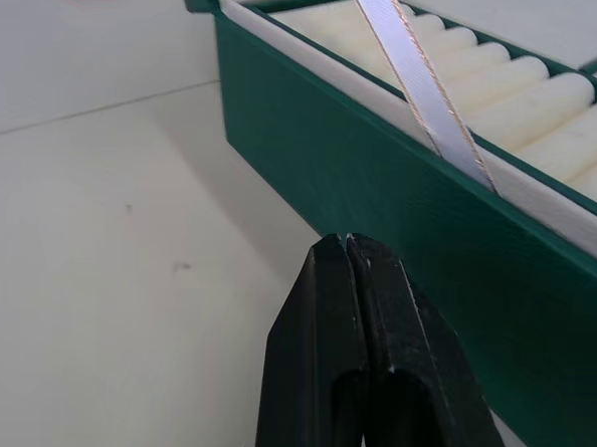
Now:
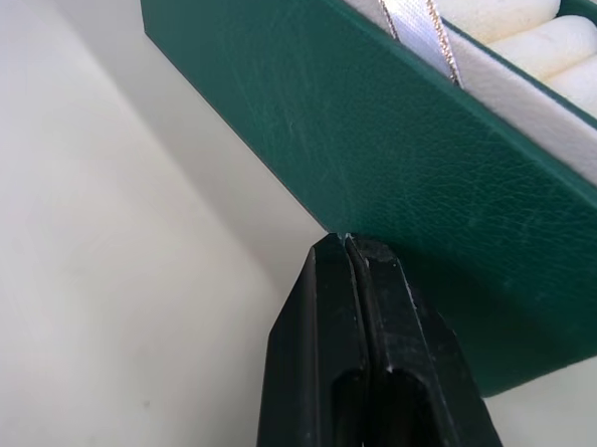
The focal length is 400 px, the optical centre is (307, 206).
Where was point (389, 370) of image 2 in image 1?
on the gripper
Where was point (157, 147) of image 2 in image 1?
hidden
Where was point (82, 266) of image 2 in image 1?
out of view
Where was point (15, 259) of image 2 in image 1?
out of view
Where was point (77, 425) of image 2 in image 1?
out of view
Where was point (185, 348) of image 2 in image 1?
out of view
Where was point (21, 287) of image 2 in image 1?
out of view
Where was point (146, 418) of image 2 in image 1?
out of view
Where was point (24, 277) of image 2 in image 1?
out of view
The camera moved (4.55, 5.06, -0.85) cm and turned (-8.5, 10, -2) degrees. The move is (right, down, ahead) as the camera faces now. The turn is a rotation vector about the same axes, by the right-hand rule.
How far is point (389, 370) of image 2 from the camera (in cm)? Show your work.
Match in image 1: it moves with the camera, so can't triangulate
Depth by eye ≈ 5.5 cm
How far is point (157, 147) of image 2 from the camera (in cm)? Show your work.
Match in image 1: hidden, so can't triangulate
Depth by eye ≈ 12.0 cm
